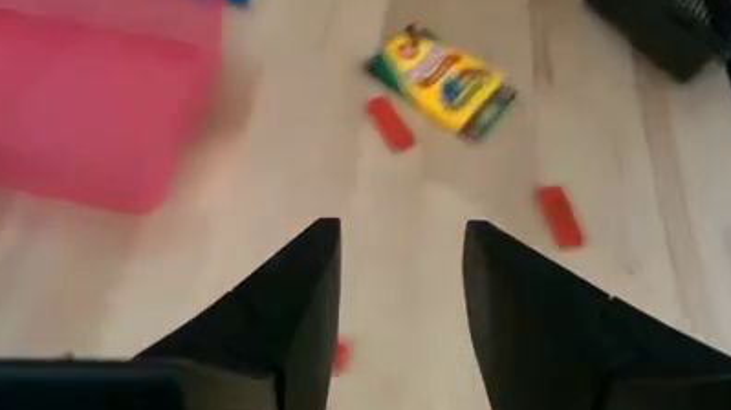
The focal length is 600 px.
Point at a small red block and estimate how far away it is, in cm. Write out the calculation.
Position in the image: (552, 196)
Opposite edges: (548, 187), (572, 247)
Apparent span = √((572 - 548)² + (247 - 187)²) = 65 px
Physical span ≈ 4.8 cm
Depth = focal length · physical span / apparent span = 600 · 4.8 / 65 = 44.3 cm
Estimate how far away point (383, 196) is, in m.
0.442
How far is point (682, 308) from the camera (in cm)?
41.0
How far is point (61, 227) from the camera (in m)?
0.403
